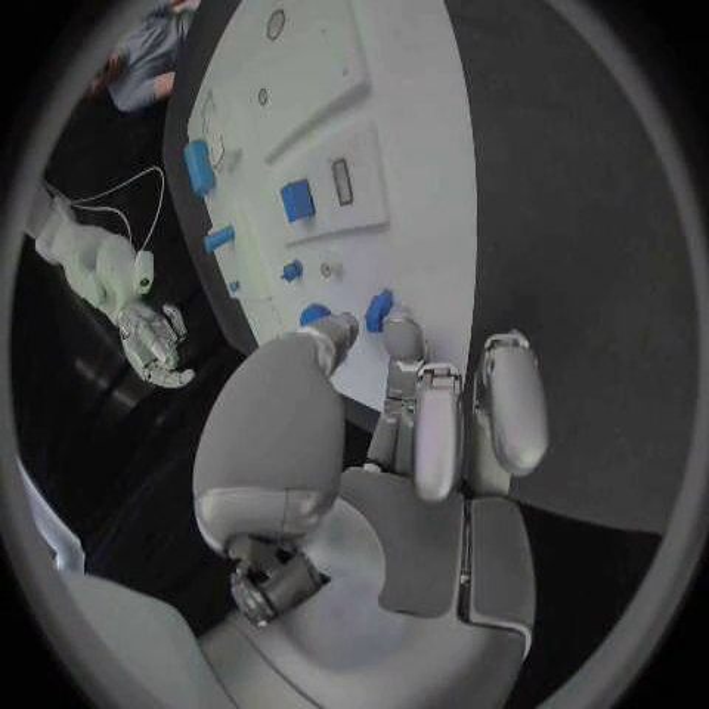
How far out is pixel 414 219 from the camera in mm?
106

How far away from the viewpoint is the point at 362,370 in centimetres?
22.0

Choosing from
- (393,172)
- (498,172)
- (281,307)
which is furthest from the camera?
(281,307)

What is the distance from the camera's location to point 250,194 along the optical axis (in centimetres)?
17.1

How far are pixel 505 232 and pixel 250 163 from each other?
0.222 meters

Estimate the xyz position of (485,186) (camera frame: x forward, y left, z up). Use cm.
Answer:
(7.5, -6.3, 6.6)

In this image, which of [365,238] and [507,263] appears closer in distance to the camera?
[507,263]

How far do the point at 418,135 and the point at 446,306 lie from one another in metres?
0.085

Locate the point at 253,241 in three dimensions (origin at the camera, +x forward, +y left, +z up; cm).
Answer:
(20.9, 12.6, 10.9)

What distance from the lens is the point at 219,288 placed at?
0.423 metres

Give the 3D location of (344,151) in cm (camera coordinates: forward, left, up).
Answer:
(9.9, 0.8, 9.9)

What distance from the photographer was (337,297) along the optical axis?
18.4 centimetres

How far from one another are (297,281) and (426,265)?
141 millimetres

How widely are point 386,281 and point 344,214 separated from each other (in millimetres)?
48

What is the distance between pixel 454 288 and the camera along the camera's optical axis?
11.4 centimetres

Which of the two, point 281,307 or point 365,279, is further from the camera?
point 281,307

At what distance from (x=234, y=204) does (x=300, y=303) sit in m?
0.139

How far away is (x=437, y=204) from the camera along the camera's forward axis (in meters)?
0.094

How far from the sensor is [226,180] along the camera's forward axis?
0.184 m

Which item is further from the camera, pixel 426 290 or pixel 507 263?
pixel 426 290

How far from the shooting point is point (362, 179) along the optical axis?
104mm

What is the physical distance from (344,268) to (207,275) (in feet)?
1.675

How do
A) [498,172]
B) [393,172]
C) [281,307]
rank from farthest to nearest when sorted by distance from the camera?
[281,307], [393,172], [498,172]
